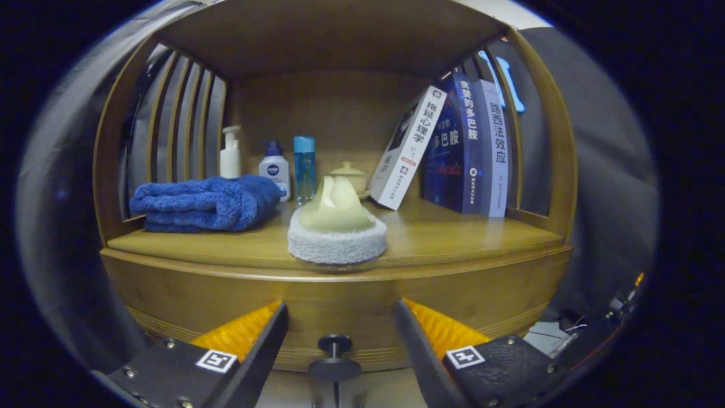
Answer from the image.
Which is closer: the pump bottle seen at column 231, row 153, the dark round knob seen at column 335, row 345?

The dark round knob

Looking at this photo, what's the depth of the folded blue towel seen at column 203, row 203? [mm]

178 millimeters

Can you tell how far the blue bottle seen at column 304, row 166 is from the camera? [mm]

394 millimeters

the white bottle seen at column 274, row 170 further from lens than the cream handle seen at column 337, row 230

Yes

Estimate the depth separation of the spot at column 333, row 173 relative to the spot at column 183, row 250. [mm]

236 millimeters

